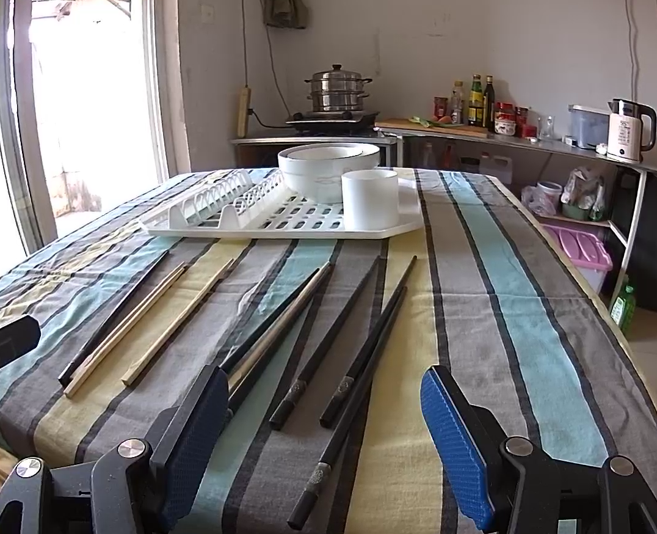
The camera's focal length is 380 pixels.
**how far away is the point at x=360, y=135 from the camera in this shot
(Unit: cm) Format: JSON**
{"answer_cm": 140.0}

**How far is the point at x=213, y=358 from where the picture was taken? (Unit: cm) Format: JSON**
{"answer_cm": 24.8}

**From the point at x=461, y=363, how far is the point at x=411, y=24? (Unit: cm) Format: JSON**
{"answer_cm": 179.6}

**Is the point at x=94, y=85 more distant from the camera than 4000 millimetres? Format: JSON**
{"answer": false}

